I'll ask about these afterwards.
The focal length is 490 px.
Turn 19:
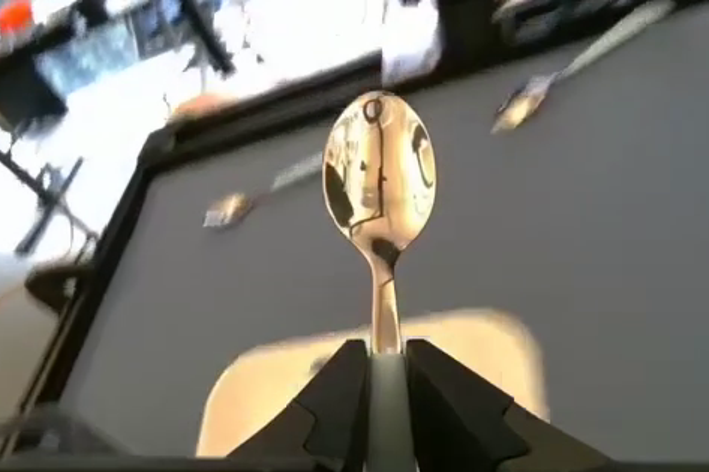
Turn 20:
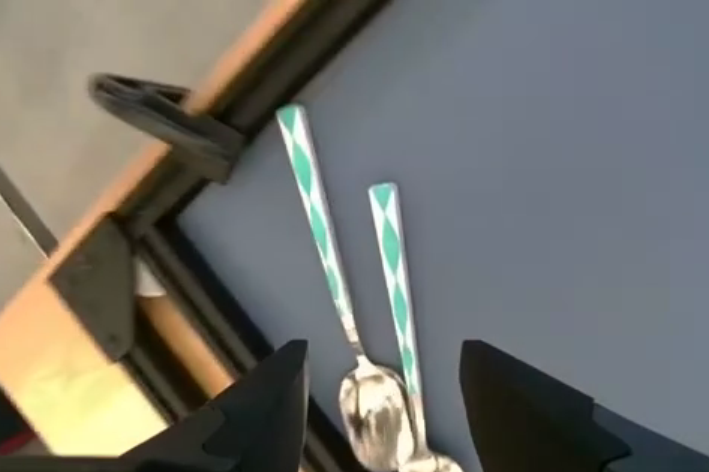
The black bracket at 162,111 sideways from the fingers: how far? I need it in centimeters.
left by 8.9 cm
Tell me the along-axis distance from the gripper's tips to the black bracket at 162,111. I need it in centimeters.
around 12.9 cm
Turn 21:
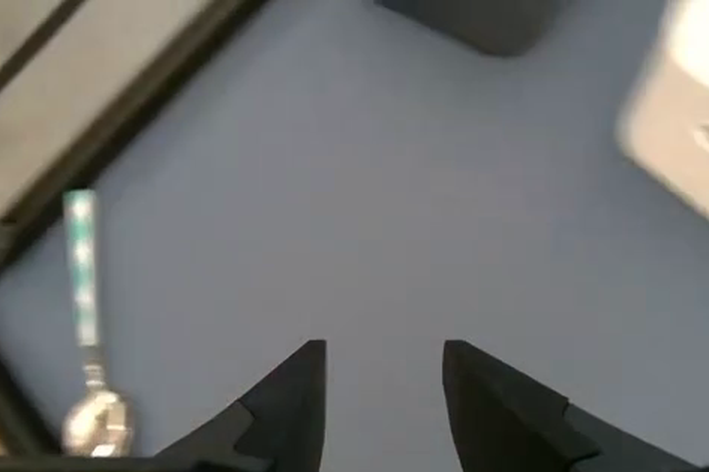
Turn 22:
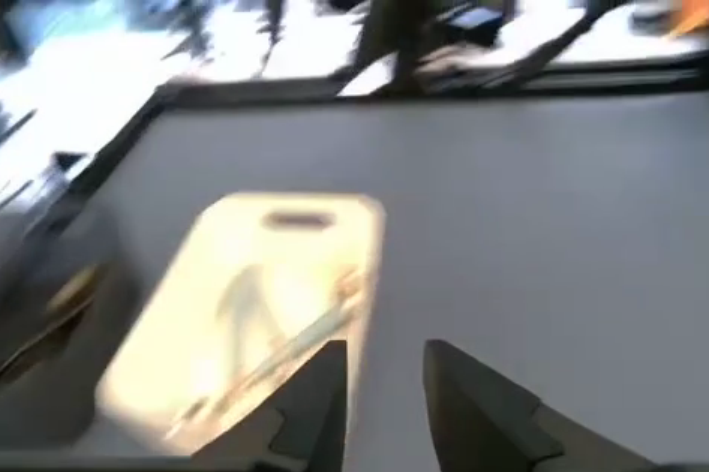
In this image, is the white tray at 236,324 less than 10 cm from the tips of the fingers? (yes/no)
no
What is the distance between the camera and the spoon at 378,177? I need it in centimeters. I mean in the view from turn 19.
around 11.8 cm
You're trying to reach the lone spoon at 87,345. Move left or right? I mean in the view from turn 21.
left
